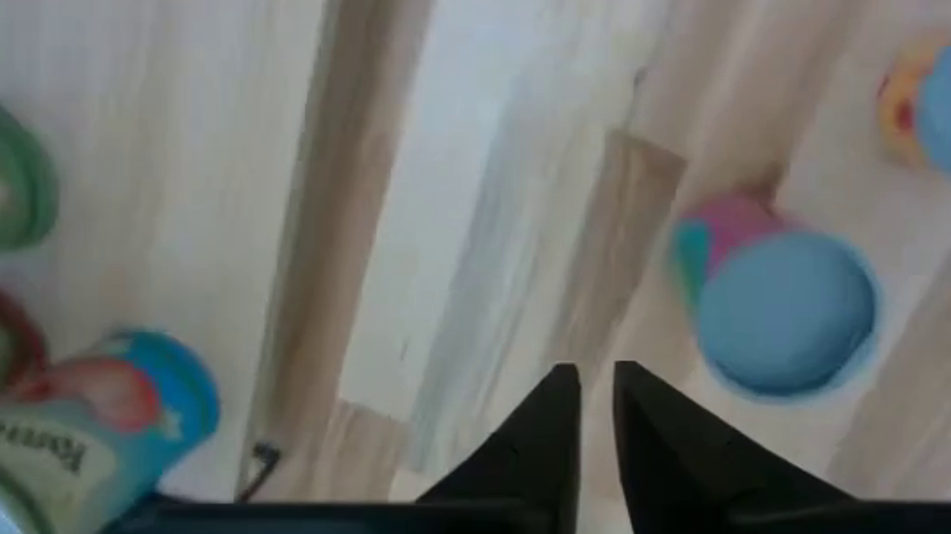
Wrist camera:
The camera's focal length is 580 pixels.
Input: If a tool sits on the right side of the green can @ (8, 172) in the camera's view and pushes it sideways, will the green can @ (8, 172) move away from the gripper?
(a) no
(b) yes
Output: (b) yes
Input: If this photo were flipped horizontally, would the tall can @ (75, 442) appear on the right or left side of the gripper?
(a) right
(b) left
Output: (a) right
Input: Suppose the gripper picks items starting from the bottom of the frame and working up. Which of the green can @ (8, 172) or the tall can @ (75, 442) does it pick first?
(a) the tall can
(b) the green can
Output: (a) the tall can
